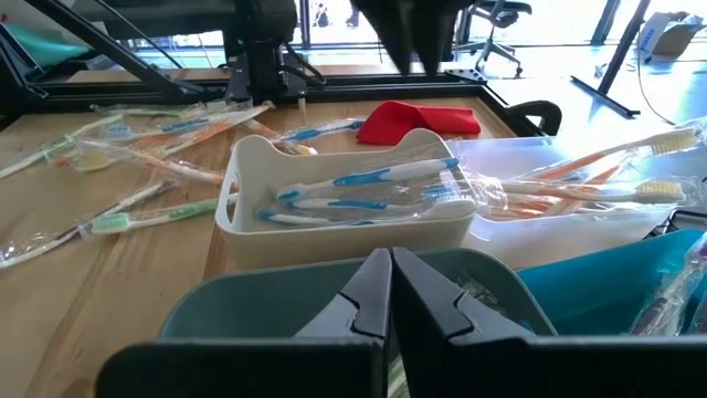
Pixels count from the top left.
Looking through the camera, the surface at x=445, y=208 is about 26 cm away.
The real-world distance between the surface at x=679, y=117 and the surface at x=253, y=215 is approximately 332 cm.
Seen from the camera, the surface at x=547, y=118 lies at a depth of 54 cm.
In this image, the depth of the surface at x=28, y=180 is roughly 40 cm.
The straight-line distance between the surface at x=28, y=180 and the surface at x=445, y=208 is 46 cm.
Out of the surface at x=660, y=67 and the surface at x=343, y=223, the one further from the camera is the surface at x=660, y=67.
